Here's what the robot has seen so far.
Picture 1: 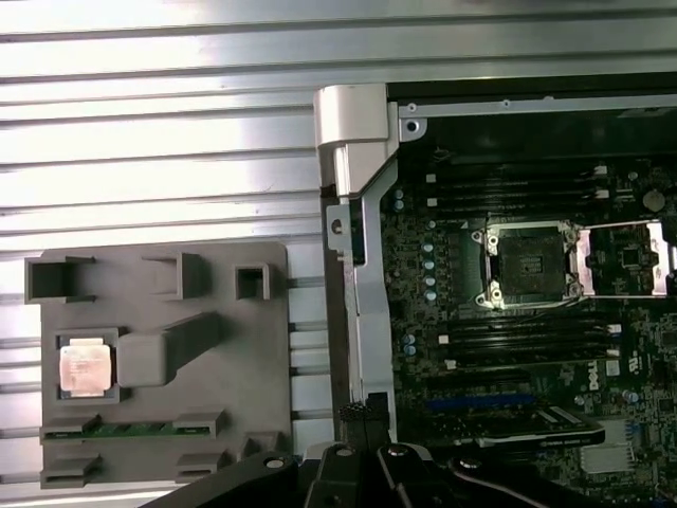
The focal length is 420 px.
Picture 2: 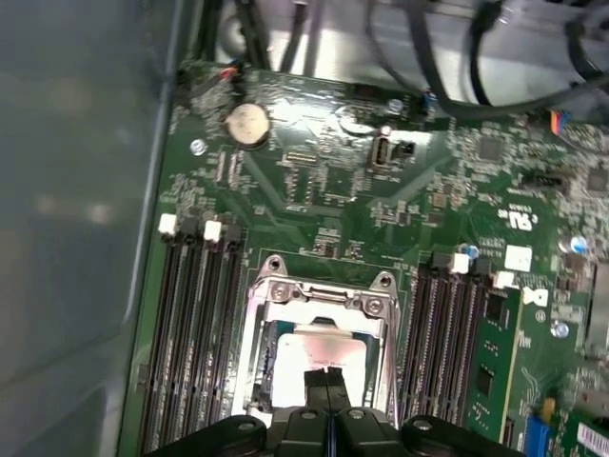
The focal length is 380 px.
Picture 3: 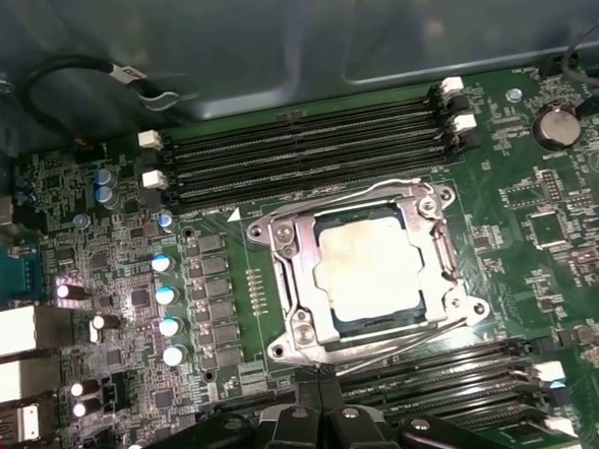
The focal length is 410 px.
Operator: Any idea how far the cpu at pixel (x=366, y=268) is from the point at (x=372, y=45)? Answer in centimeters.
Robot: ~9.9 centimeters
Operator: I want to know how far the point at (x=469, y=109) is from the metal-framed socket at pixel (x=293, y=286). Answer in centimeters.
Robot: ~13.1 centimeters
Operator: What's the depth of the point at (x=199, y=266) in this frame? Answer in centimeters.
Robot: ~18.6 centimeters
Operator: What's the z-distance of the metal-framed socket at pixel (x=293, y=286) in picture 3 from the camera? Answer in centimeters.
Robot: ~18.3 centimeters
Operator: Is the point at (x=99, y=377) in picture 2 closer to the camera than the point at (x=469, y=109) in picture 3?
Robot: yes
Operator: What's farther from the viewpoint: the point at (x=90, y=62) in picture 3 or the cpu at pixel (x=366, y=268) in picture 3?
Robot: the cpu at pixel (x=366, y=268) in picture 3
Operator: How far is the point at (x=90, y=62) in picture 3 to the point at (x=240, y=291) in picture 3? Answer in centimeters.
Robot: ~11.2 centimeters
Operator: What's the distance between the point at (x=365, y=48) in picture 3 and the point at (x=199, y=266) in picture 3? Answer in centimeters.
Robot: ~12.4 centimeters
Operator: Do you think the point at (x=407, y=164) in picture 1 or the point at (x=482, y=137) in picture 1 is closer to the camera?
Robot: the point at (x=482, y=137) in picture 1
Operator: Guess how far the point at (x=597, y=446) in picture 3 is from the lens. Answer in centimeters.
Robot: ~17.4 centimeters
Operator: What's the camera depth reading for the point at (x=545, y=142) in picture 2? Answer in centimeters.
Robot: ~19.3 centimeters
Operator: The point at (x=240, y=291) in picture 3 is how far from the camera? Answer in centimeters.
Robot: ~18.6 centimeters
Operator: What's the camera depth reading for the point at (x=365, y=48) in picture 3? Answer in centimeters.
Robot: ~18.1 centimeters
